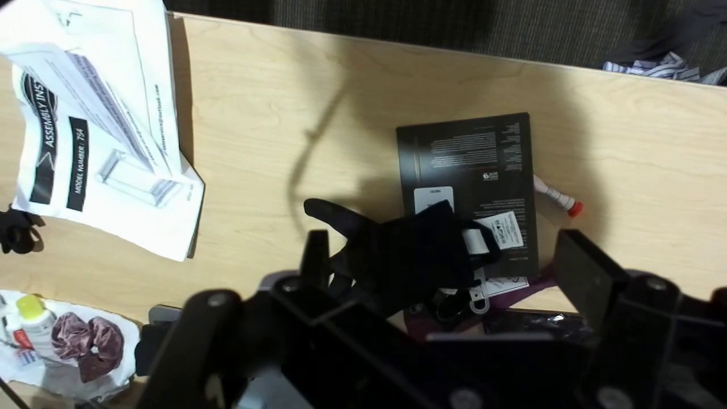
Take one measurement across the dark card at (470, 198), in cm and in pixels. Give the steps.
Physical span ≈ 12.7 cm
Endpoints: (404, 203), (534, 194)
Apparent span = √((534 - 404)² + (203 - 194)²) = 130 px
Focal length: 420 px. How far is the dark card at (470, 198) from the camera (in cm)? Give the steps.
Depth = focal length × physical span / apparent span = 420 × 12.7 / 130 = 41.0 cm
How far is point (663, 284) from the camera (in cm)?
11.6
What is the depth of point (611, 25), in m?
1.011
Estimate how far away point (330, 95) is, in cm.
41.2
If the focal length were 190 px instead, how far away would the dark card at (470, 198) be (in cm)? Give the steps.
Depth = focal length × physical span / apparent span = 190 × 12.7 / 130 = 18.6 cm
